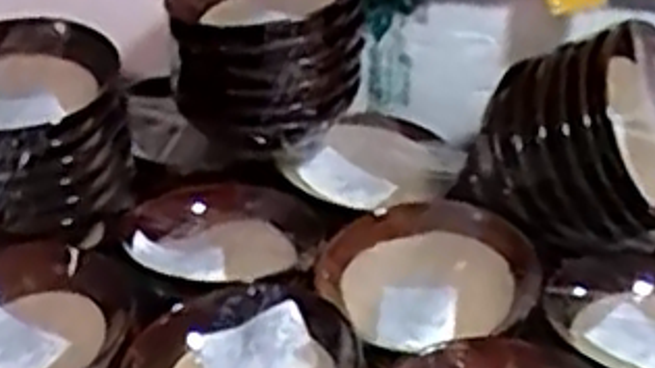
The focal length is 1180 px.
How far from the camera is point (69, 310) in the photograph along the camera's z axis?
2.484ft

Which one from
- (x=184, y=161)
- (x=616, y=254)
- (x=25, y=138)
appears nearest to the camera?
(x=25, y=138)

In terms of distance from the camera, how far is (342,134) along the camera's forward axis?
0.947 metres

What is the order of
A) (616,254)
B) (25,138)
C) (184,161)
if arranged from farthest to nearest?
(184,161) → (616,254) → (25,138)

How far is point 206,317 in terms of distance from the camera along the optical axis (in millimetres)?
725

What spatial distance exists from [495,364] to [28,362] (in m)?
0.285

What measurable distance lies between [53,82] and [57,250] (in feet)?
0.392

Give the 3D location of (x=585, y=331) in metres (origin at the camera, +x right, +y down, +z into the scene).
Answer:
(0.165, 0.095, 0.773)

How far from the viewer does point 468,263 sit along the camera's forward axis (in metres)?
0.816

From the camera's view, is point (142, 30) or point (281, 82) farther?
point (142, 30)

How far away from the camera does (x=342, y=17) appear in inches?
33.55

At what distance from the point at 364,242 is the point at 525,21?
22.3cm

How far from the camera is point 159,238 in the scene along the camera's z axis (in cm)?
83.6

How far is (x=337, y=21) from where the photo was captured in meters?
0.851

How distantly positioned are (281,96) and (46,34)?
17.0 cm

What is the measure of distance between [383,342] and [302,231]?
0.379 feet

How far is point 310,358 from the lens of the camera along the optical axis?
720 millimetres

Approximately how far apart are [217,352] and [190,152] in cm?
24.7

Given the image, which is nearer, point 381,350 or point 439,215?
point 381,350

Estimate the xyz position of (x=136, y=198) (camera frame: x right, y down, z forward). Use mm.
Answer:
(-142, 11, 874)

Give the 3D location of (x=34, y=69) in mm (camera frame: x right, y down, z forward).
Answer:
(-205, -80, 820)

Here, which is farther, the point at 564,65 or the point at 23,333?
the point at 564,65

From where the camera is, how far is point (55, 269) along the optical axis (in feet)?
2.593
